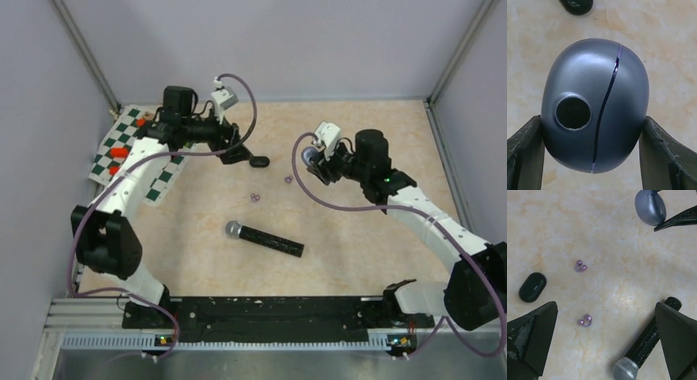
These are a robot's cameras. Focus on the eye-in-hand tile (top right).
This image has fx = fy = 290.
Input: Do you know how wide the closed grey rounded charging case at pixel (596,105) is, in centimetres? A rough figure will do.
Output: Something like 5 centimetres.
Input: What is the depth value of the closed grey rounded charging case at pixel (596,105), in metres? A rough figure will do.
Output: It's roughly 0.12 metres from the lens.
